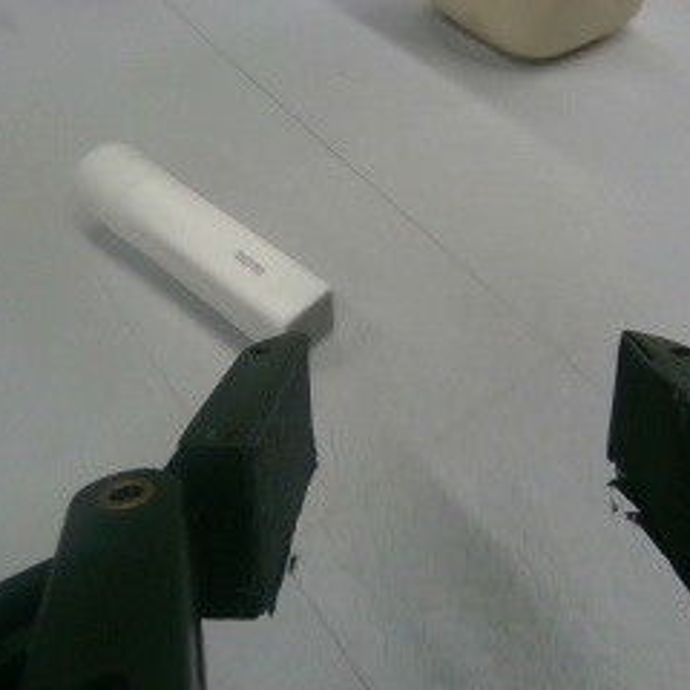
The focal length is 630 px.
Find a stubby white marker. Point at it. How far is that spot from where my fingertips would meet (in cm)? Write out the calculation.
Where the fingertips would meet: pixel (456, 380), depth ~ 11.2 cm
Stubby white marker: pixel (248, 280), depth ~ 16.2 cm
Forward = object depth - fingertip depth = 16.2 - 11.2 = 5.0 cm
Right of the fingertips ~ -5.0 cm
Down from the fingertips ~ -2.3 cm
Straight-line distance = sqrt(forward**2 + right**2 + down**2) = sqrt(5.0**2 + (-5.0)**2 + (-2.3)**2) = 7.4 cm
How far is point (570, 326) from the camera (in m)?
0.184
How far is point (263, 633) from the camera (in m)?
0.131
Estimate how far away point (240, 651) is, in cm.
12.9
